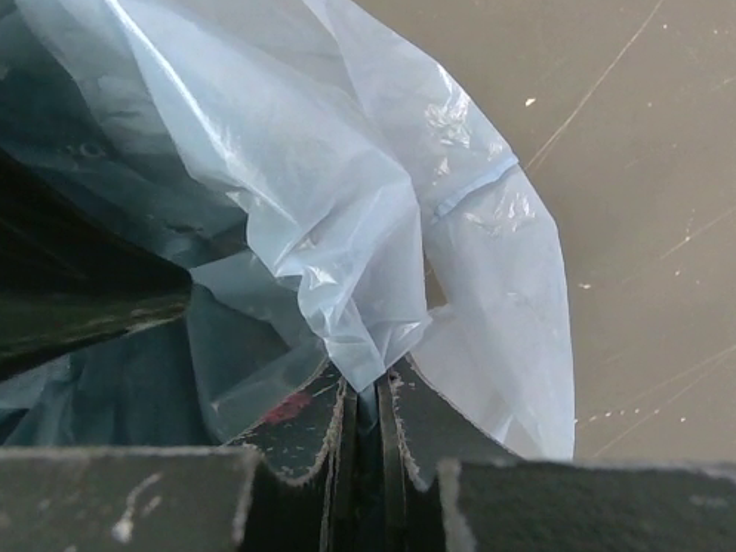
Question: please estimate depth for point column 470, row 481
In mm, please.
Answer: 33 millimeters

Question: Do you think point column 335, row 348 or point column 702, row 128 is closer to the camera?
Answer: Point column 335, row 348

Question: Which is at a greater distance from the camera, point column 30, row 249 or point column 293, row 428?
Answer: Point column 30, row 249

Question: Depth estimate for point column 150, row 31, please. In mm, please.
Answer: 101 millimeters

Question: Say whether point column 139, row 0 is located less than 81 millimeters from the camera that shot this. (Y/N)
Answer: N

